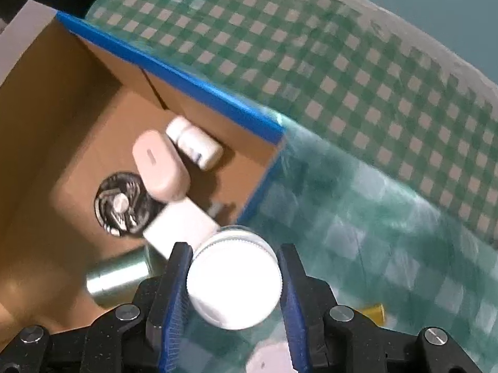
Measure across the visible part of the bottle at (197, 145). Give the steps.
True size: about 5.4 cm
Edges: (171, 122), (216, 162)
Size in the image = sqrt((216 - 171)^2 + (162 - 122)^2) = 60 px
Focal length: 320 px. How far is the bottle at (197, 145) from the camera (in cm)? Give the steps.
Depth = focal length * true size / size in the image = 320 * 5.4 / 60 = 28.8 cm
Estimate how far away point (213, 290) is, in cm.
8.9
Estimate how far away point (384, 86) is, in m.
0.652
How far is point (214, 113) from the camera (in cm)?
22.1
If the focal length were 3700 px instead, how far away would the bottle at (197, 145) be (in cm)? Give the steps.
Depth = focal length * true size / size in the image = 3700 * 5.4 / 60 = 333.0 cm
